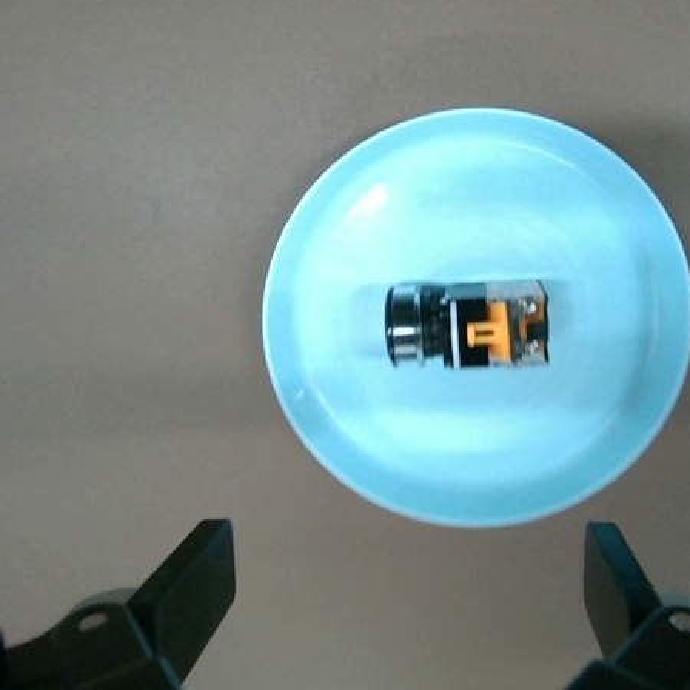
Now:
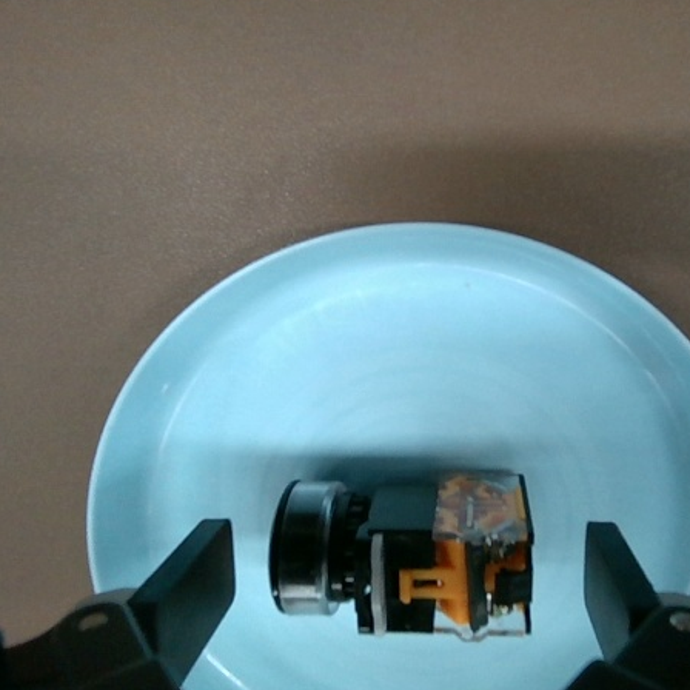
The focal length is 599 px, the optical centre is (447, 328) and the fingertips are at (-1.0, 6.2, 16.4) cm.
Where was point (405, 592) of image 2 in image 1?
[471, 338]
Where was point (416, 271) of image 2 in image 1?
[464, 146]
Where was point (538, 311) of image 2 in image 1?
[545, 170]
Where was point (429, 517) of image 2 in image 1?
[483, 292]
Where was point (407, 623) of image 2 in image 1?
[472, 360]
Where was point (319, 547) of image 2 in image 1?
[416, 318]
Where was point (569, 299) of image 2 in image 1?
[564, 159]
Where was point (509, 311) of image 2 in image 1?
[526, 170]
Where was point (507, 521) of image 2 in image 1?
[531, 293]
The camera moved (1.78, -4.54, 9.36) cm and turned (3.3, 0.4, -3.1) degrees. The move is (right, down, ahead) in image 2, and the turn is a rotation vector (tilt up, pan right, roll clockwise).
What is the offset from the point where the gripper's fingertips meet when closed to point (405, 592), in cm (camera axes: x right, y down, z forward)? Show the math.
In image 1: (471, 338)
Lens distortion: small
Corrected for the turn = (471, 338) rotated by (-3.3, -0.4, 3.1) degrees = (465, 374)
Disparity in y = 374 - 592 = -218 px
Pixels from centre = 374 - 328 = 46 px
Depth = (focal length × move down - pixels from centre × move ahead) / disparity = (599 × (-4.54) - 46 × 9.36) / (-218) = (-2719.46 - 430.56) / (-218) = -3150.02 / (-218) = 14.4 cm
Right of the camera = (x - centre x) × depth / focal length = (405 - 447) × 14.4 / 599 = -1.0 cm
Down from the camera = (y - centre y) × depth / focal length = (592 - 328) × 14.4 / 599 = 6.3 cm
From the fingertips = (right, down, depth) - fingertips = (-1.0, 6.3, 14.4) - (-1.0, 6.2, 16.4) = (0.0, 0.1, -2.0) cm
Between the fingers? yes
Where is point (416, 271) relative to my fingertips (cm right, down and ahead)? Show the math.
In image 1: (464, 146)
Lens distortion: small
Corrected for the turn = (464, 146) rotated by (-3.3, -0.4, 3.1) degrees = (468, 184)
Disparity in y = 184 - 271 = -87 px
Pixels from centre = 184 - 328 = -144 px
Depth = (focal length × move down - pixels from centre × move ahead) / disparity = (599 × (-4.54) - (-144) × 9.36) / (-87) = (-2719.46 - (-1347.84)) / (-87) = -1371.62 / (-87) = 15.8 cm
Right of the camera = (x - centre x) × depth / focal length = (416 - 447) × 15.8 / 599 = -0.8 cm
Down from the camera = (y - centre y) × depth / focal length = (271 - 328) × 15.8 / 599 = -1.5 cm
From the fingertips = (right, down, depth) - fingertips = (-0.8, -1.5, 15.8) - (-1.0, 6.2, 16.4) = (0.2, -7.7, -0.6) cm
Between the fingers? no
